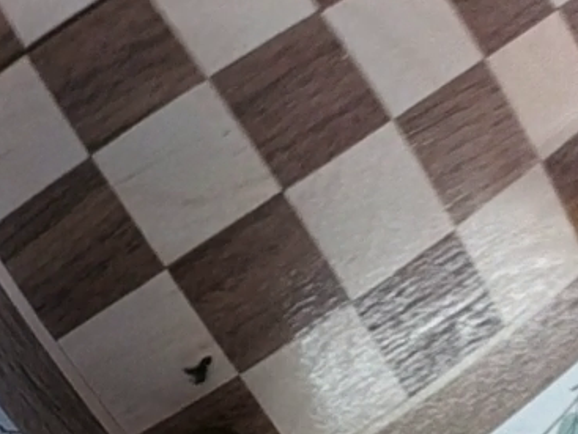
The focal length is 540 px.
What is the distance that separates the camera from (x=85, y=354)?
112mm

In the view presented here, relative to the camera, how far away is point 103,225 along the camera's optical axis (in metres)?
0.111

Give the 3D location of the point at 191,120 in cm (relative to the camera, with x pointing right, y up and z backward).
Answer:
(-2.1, 2.1, -11.4)

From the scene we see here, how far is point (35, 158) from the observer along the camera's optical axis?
10.8 centimetres

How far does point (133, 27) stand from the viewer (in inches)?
4.35

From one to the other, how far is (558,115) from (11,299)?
5.61 inches

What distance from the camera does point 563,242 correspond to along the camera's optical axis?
131mm

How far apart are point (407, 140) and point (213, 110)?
4.5cm

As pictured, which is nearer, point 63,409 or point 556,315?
point 63,409

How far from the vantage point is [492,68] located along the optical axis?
0.125 meters

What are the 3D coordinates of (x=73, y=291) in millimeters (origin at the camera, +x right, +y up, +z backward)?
(-47, -17, -111)

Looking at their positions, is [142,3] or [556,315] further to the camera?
[556,315]

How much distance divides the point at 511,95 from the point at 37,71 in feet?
0.372

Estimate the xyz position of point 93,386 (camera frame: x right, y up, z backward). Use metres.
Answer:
(-0.044, -0.039, -0.112)

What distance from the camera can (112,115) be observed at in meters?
0.111

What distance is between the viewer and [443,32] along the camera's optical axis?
0.402 ft

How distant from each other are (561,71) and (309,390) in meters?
0.105

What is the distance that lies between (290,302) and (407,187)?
0.037m

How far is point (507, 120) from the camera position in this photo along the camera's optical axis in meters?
0.126

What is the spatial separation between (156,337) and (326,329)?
0.126 feet
